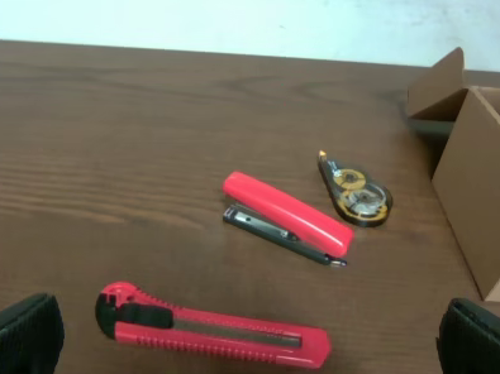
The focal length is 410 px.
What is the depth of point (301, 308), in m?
0.273
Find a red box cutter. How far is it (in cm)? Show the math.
Location: (139, 320)
Edges: (97, 306), (323, 360)
Size in pixels = sqrt((323 - 97)**2 + (360 - 306)**2) = 232 px
Actual size ~ 14.0 cm
Distance = focal length * actual size / size in pixels = 410 * 14.0 / 232 = 24.7 cm
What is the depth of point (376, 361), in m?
0.247
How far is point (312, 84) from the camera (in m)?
0.534
